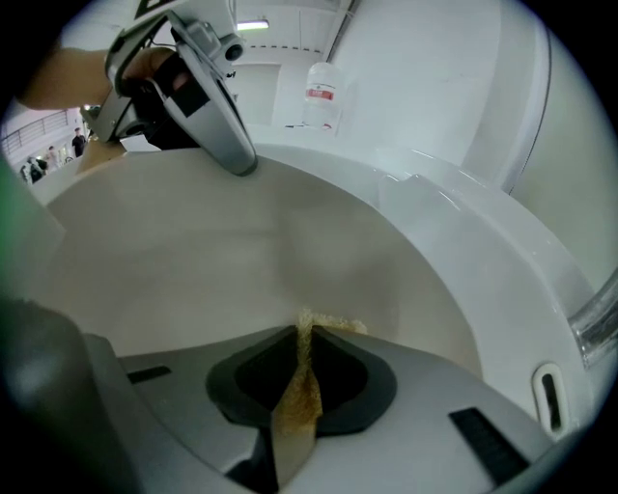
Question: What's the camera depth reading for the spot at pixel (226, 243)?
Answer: 0.114m

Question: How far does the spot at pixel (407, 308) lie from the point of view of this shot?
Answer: 0.091m

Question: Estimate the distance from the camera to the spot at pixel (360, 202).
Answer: 0.109m

